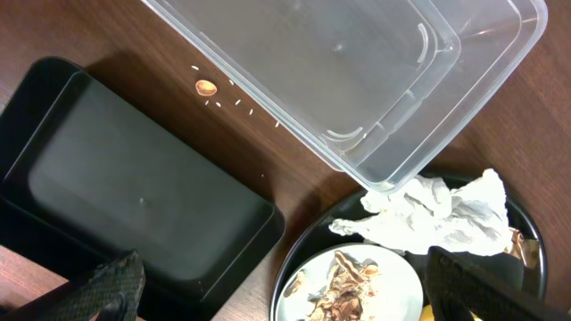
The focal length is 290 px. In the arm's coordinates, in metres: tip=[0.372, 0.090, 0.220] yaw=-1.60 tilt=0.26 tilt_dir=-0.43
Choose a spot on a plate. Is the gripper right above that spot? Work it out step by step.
Plate: at (399, 303)
Where the gripper would land: (264, 146)
Error right in the picture ≈ 0.171 m
Error up in the picture ≈ -0.202 m
Picture right, in the arm's axes = (cos(yaw), sin(yaw)) = (cos(-1.60), sin(-1.60)) = (-0.029, -1.000)
Picture up, in the arm's axes = (-sin(yaw), cos(yaw)) = (1.000, -0.029)
Move = error right * picture right + error up * picture up = 0.171 * (-0.029, -1.000) + (-0.202) * (1.000, -0.029) = (-0.207, -0.165) m
New position = tip + move = (0.372, 0.090) + (-0.207, -0.165) = (0.165, -0.075) m
Distance to move = sqrt((-0.207)^2 + (-0.165)^2) = 0.265 m
Lined up (within 0.02 m)? 0.265 >= 0.02, so no
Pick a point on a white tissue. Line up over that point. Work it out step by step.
White tissue: at (431, 215)
Where the gripper would land: (264, 146)
Error right in the picture ≈ 0.182 m
Error up in the picture ≈ -0.071 m
Picture right, in the arm's axes = (cos(yaw), sin(yaw)) = (cos(-1.60), sin(-1.60)) = (-0.029, -1.000)
Picture up, in the arm's axes = (-sin(yaw), cos(yaw)) = (1.000, -0.029)
Move = error right * picture right + error up * picture up = 0.182 * (-0.029, -1.000) + (-0.071) * (1.000, -0.029) = (-0.076, -0.180) m
New position = tip + move = (0.372, 0.090) + (-0.076, -0.180) = (0.296, -0.090) m
Distance to move = sqrt((-0.076)^2 + (-0.180)^2) = 0.195 m
Lined up to begin with (within 0.02 m)? 0.195 >= 0.02, so no
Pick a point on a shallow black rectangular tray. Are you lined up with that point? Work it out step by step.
Shallow black rectangular tray: at (111, 190)
Where the gripper would land: (264, 146)
Error right in the picture ≈ -0.166 m
Error up in the picture ≈ -0.048 m
Picture right, in the arm's axes = (cos(yaw), sin(yaw)) = (cos(-1.60), sin(-1.60)) = (-0.029, -1.000)
Picture up, in the arm's axes = (-sin(yaw), cos(yaw)) = (1.000, -0.029)
Move = error right * picture right + error up * picture up = -0.166 * (-0.029, -1.000) + (-0.048) * (1.000, -0.029) = (-0.043, 0.167) m
New position = tip + move = (0.372, 0.090) + (-0.043, 0.167) = (0.329, 0.257) m
Distance to move = sqrt((-0.043)^2 + 0.167^2) = 0.172 m
Lined up (within 0.02 m)? 0.172 >= 0.02, so no
